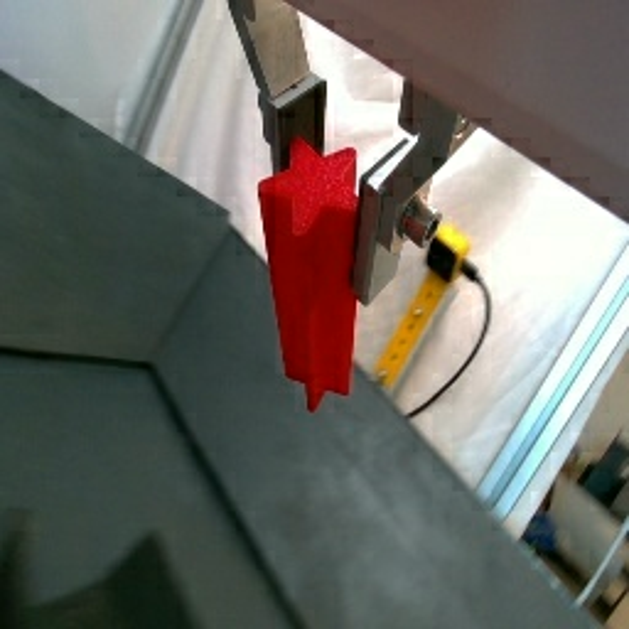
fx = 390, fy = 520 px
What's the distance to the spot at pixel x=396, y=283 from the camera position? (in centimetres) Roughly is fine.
57cm.

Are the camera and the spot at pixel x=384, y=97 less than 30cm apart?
No.

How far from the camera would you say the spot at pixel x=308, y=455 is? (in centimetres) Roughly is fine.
43cm.

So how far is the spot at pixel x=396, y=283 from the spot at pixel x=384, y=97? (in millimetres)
251mm.

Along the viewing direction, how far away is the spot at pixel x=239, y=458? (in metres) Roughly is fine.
0.42m.

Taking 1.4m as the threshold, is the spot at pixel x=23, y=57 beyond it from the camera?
No.

